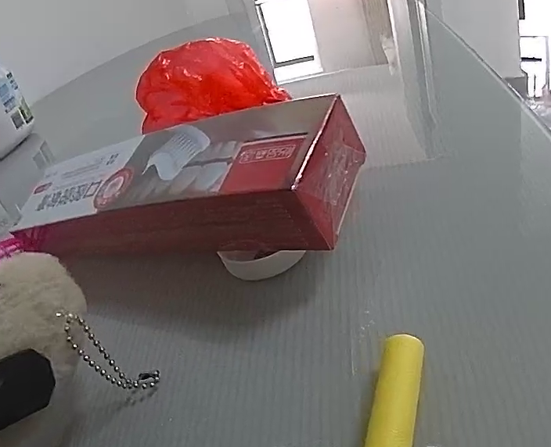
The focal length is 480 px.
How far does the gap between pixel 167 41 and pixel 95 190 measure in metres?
0.85

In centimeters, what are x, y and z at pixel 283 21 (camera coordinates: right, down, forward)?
(0.2, -34.2, 76.0)

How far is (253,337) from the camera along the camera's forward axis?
0.18m

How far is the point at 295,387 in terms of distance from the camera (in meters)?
0.15

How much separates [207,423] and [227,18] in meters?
1.01

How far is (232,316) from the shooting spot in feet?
0.64

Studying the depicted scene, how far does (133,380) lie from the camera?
18.3 centimetres

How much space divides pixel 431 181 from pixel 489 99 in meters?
0.12

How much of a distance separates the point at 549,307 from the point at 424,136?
0.15 metres

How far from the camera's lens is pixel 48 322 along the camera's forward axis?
0.458 feet

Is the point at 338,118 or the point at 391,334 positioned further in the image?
the point at 338,118

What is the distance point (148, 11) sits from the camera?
188.9 cm

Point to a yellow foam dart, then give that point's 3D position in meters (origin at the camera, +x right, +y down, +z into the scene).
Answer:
(391, 425), at (0.031, 0.054, 0.119)

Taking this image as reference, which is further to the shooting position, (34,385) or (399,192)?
(399,192)

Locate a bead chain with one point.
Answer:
(109, 362)

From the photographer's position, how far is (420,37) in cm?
47.6

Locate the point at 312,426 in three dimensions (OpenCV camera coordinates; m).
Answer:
(0.011, 0.063, 0.140)

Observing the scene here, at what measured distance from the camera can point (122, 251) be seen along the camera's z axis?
250mm
